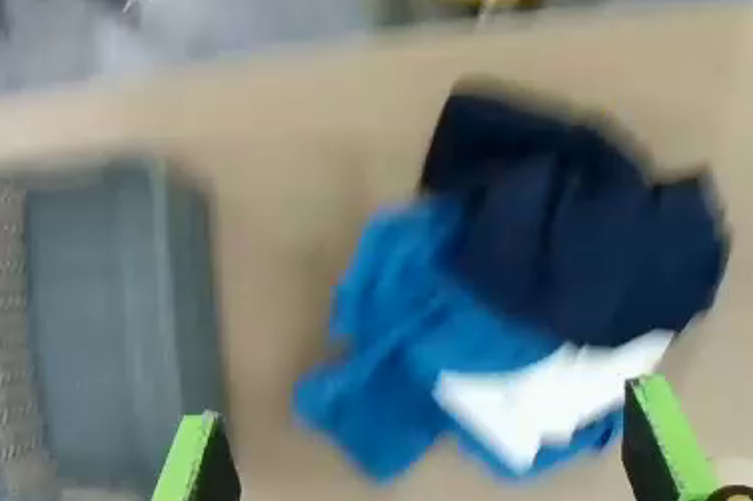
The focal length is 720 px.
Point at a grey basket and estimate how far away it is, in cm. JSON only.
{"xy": [84, 280], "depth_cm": 62.1}
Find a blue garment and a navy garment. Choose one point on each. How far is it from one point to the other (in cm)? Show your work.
Blue garment: at (408, 324), depth ≈ 48.4 cm
Navy garment: at (594, 254), depth ≈ 46.7 cm
Offset across the image ≈ 13.2 cm
Depth offset = 48.4 - 46.7 = 1.7 cm
Total distance = √(offset across the image² + depth offset²) = √(13.2² + 1.7²) = 13.3 cm
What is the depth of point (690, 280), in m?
0.481
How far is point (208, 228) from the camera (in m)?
0.617
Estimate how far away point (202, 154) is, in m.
0.629
